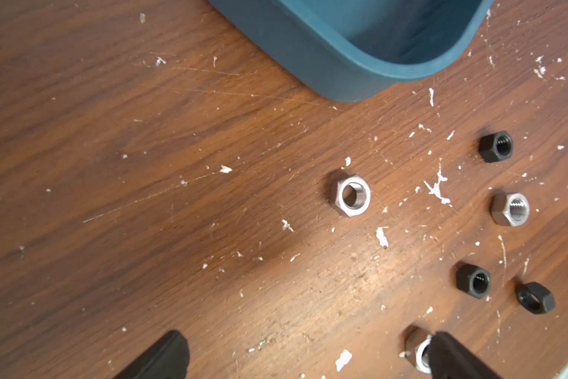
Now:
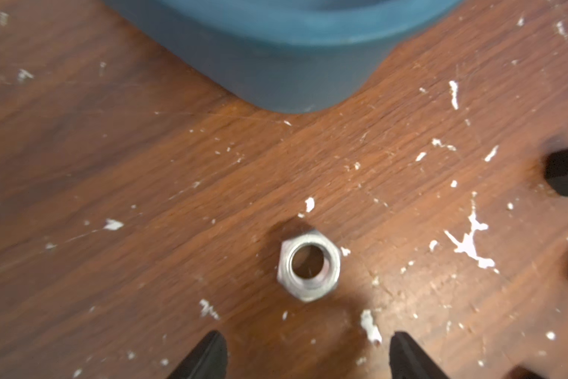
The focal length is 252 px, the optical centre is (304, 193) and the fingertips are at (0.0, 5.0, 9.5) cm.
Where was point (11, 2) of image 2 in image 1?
[147, 6]
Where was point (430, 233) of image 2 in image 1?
[416, 182]
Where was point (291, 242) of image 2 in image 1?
[341, 182]
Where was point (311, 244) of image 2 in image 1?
[353, 184]
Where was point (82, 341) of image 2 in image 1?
[207, 245]
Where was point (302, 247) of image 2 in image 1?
[347, 185]
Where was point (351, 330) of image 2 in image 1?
[370, 239]
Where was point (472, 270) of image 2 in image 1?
[438, 204]
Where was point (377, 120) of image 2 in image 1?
[388, 110]
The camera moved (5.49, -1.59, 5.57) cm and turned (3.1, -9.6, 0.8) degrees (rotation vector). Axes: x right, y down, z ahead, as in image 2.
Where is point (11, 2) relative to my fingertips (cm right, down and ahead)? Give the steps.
Same point in image 1: (147, 6)
Lens distortion: small
Corrected for the turn = (147, 6) rotated by (-3.1, 9.6, -0.8) degrees = (203, 42)
Disparity in x = 203 - 11 = 192 px
Pixels from centre = 203 - 304 = -101 px
Depth = (focal length * move right - pixels from centre * move ahead) / disparity = (252 * 5.49 - (-101) * 5.57) / 192 = (1383.48 - (-562.57)) / 192 = 1946.05 / 192 = 10.1 cm
Right of the camera ~ -11.7 cm
Down from the camera ~ -7.2 cm
Offset = (right, down, depth) - fingertips = (-11.7, -7.2, 10.1) - (0.0, 5.0, 9.5) = (-11.7, -12.2, 0.6) cm
Between the fingers? no
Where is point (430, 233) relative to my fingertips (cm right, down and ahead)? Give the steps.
Same point in image 1: (416, 182)
Lens distortion: small
Corrected for the turn = (416, 182) rotated by (-3.1, 9.6, -0.8) degrees = (471, 193)
Disparity in x = 471 - 430 = 41 px
Pixels from centre = 471 - 304 = 167 px
Depth = (focal length * move right - pixels from centre * move ahead) / disparity = (252 * 5.49 - 167 * 5.57) / 41 = (1383.48 - 930.19) / 41 = 453.29 / 41 = 11.1 cm
Right of the camera = (x - centre x) * depth / focal length = (430 - 304) * 11.1 / 252 = 5.5 cm
Down from the camera = (y - centre y) * depth / focal length = (233 - 193) * 11.1 / 252 = 1.8 cm
Offset = (right, down, depth) - fingertips = (5.5, 1.8, 11.1) - (0.0, 5.0, 9.5) = (5.5, -3.2, 1.6) cm
Between the fingers? no
